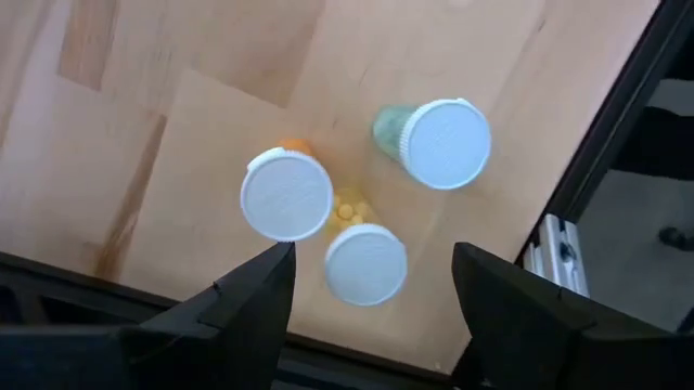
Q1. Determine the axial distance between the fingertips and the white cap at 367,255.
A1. 1.2 cm

